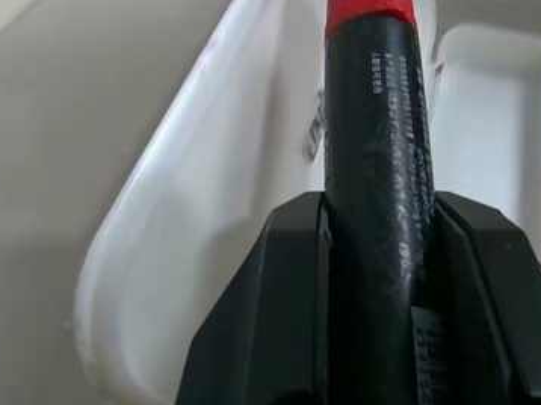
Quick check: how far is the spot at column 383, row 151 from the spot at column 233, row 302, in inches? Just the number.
1.4
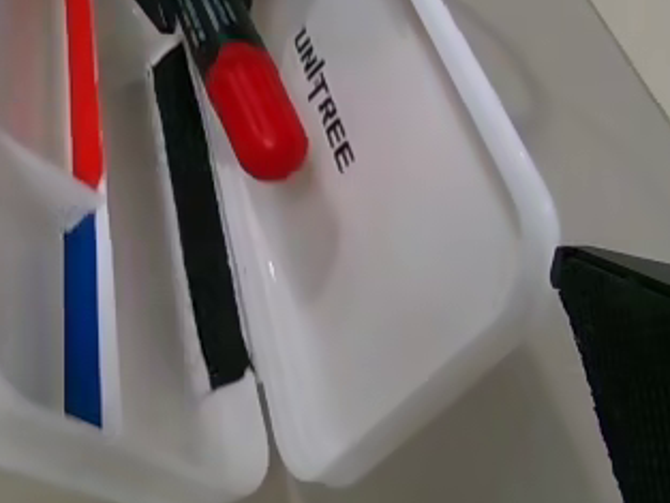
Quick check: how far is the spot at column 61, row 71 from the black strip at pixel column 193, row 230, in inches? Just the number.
2.2
